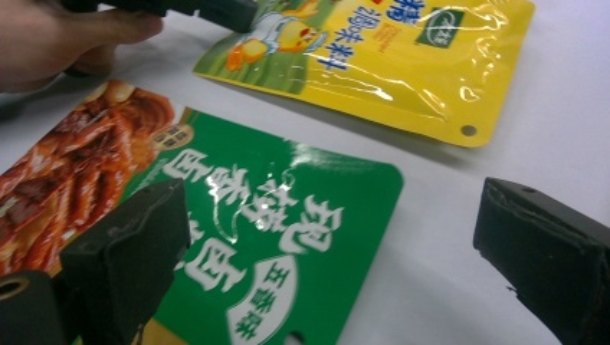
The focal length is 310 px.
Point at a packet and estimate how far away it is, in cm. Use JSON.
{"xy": [403, 62], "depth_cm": 18.1}
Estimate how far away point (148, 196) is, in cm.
8.0
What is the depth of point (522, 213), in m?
0.074
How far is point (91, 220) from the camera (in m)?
0.159
